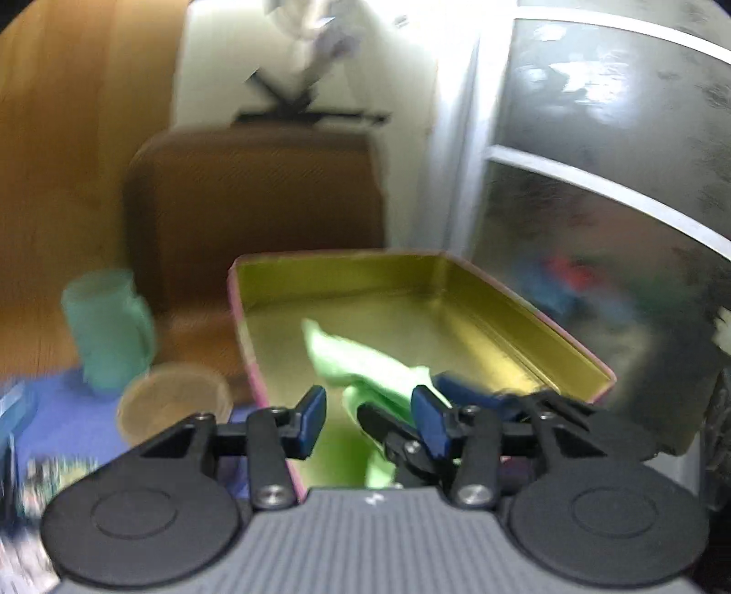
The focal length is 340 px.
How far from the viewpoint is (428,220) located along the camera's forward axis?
1.887 ft

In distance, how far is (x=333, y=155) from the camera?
396 mm

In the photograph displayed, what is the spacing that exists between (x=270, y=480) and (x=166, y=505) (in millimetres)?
24

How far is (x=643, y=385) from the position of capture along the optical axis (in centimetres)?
38.1

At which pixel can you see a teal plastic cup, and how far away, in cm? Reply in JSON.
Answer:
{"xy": [108, 329], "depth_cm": 23.7}

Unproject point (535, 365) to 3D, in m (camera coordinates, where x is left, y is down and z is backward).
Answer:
(-0.185, 0.061, -0.356)

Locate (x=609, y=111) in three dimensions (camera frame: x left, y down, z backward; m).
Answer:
(-0.322, -0.274, -0.320)

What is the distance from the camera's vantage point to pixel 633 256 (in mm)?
359

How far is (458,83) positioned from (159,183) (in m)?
0.459

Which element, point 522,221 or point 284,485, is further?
point 522,221

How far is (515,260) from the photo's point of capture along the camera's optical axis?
514mm

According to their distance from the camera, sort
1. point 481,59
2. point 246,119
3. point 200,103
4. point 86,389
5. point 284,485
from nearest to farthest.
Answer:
point 284,485 → point 86,389 → point 200,103 → point 246,119 → point 481,59

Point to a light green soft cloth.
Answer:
(361, 361)

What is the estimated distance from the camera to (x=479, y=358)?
0.386 metres

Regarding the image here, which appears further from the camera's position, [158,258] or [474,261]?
[474,261]

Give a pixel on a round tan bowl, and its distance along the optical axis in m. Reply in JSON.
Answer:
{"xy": [174, 407], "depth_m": 0.190}

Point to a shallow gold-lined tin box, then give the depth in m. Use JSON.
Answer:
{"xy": [503, 320], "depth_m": 0.401}

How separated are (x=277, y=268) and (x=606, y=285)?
442mm

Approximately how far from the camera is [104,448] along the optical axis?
19.1 centimetres

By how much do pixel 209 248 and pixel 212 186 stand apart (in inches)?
2.76

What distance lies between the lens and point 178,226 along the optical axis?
0.313 metres
